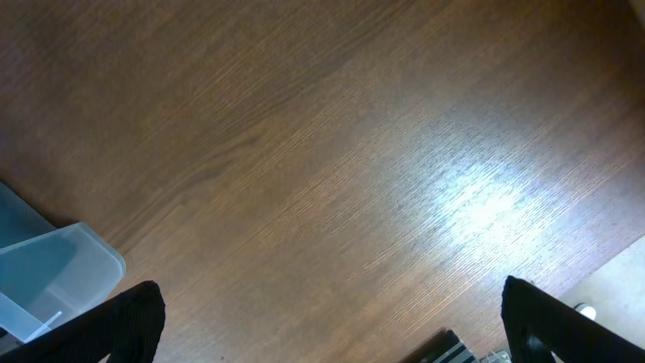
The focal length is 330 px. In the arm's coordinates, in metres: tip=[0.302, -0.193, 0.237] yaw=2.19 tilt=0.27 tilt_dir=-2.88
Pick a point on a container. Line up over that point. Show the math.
Container: at (61, 267)
Spot straight below the gripper: (298, 171)
Offset right in the picture ≈ -0.231 m
Offset up in the picture ≈ -0.090 m
Picture right, in the arm's axes = (cos(yaw), sin(yaw)) = (cos(2.19), sin(2.19)) = (-0.580, 0.814)
Picture up, in the arm's axes = (-sin(yaw), cos(yaw)) = (-0.814, -0.580)
Move = offset right × picture right + offset up × picture up = -0.231 × (-0.580, 0.814) + (-0.090) × (-0.814, -0.580) = (0.207, -0.136) m
Target = tip + move = (0.302, -0.193) + (0.207, -0.136) = (0.509, -0.329) m
Distance to move = √(0.207² + (-0.136)²) = 0.248 m
Already lined up (within 0.02 m)? 0.248 ≥ 0.02, so no
